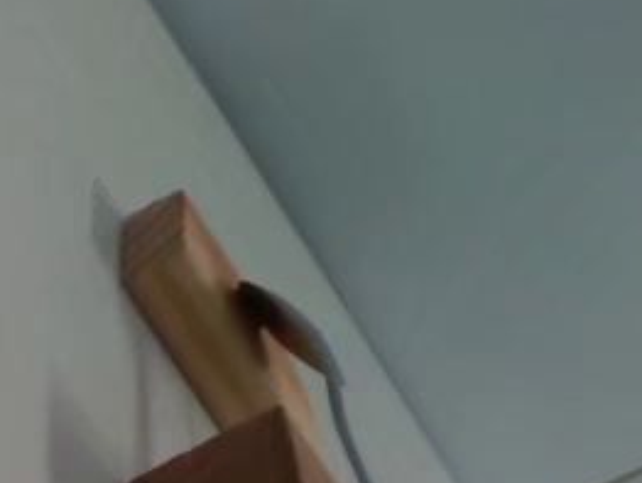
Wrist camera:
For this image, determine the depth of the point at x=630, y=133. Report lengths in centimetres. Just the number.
56.3
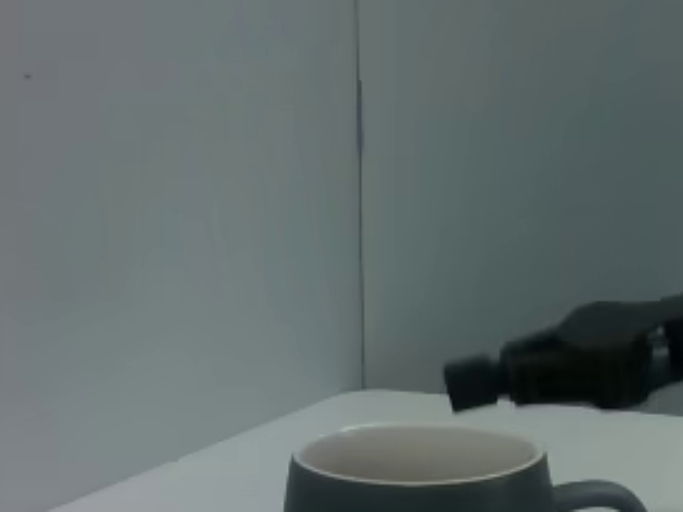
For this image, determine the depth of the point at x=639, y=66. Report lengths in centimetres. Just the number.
116.8
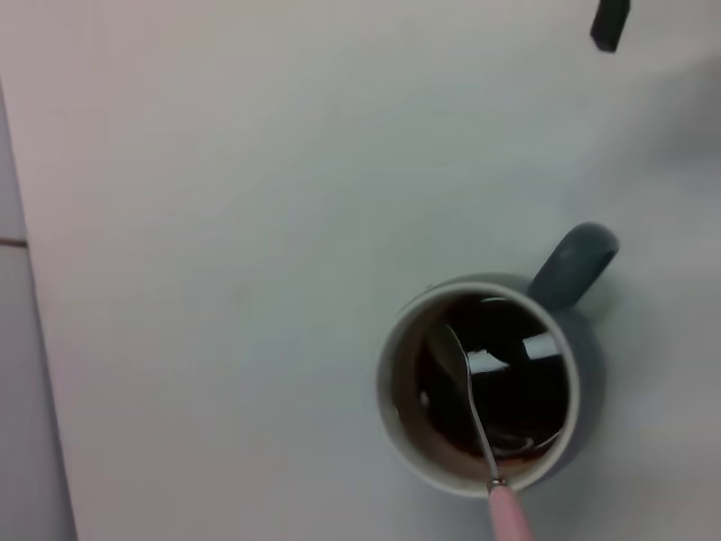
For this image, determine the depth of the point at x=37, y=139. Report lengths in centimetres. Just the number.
45.2
